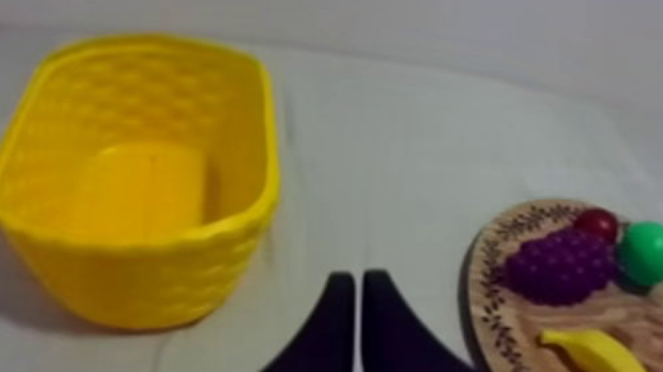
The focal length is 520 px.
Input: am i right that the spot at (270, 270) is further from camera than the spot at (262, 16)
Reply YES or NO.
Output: NO.
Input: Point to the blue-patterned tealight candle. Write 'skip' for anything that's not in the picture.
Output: skip
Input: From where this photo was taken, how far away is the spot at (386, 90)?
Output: 67.6 cm.
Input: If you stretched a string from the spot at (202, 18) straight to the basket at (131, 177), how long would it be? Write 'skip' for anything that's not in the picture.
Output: 30.8 cm.
